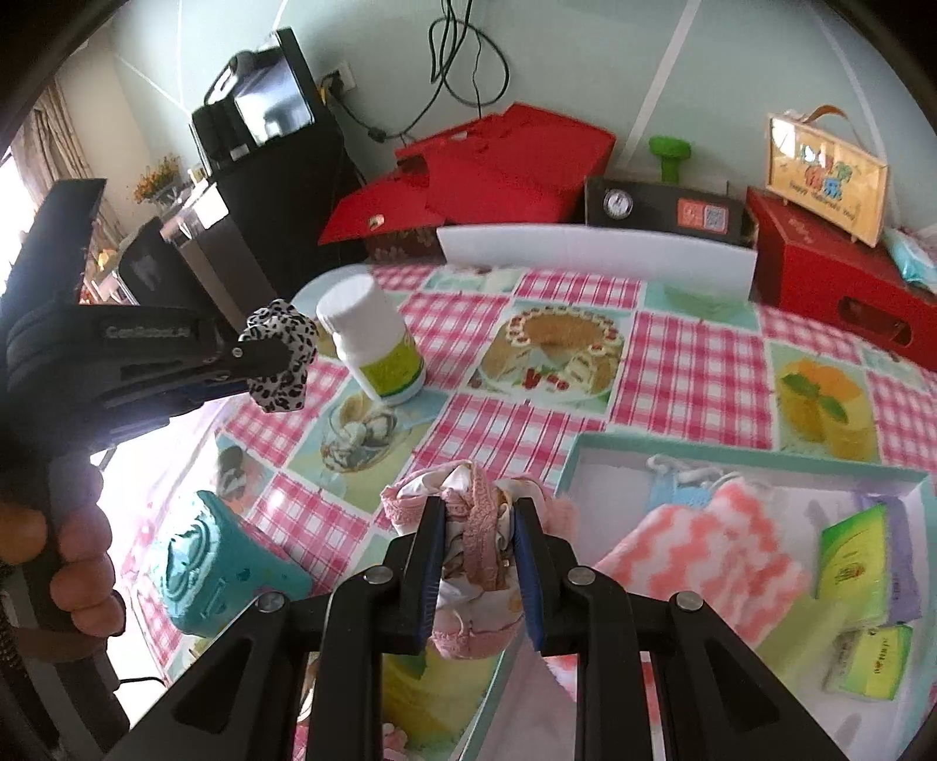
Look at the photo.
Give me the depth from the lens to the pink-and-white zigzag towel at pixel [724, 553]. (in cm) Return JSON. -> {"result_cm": 10.3}
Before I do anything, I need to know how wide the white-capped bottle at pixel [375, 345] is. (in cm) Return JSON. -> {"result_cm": 5.5}
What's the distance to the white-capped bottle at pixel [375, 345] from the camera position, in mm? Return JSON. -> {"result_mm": 247}
